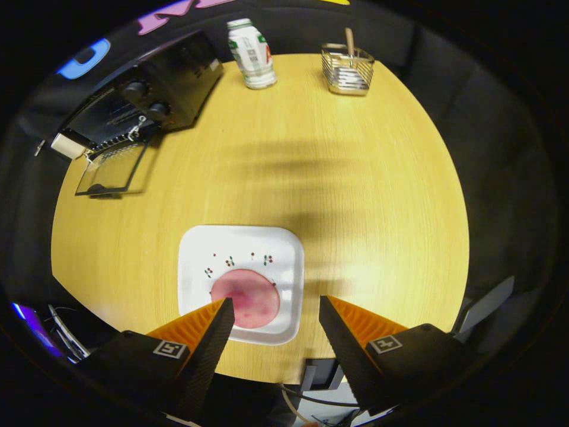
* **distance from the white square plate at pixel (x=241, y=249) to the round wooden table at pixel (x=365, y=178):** 7.2 inches
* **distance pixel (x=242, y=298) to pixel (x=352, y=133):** 11.3 inches
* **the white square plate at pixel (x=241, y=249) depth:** 8.7 inches
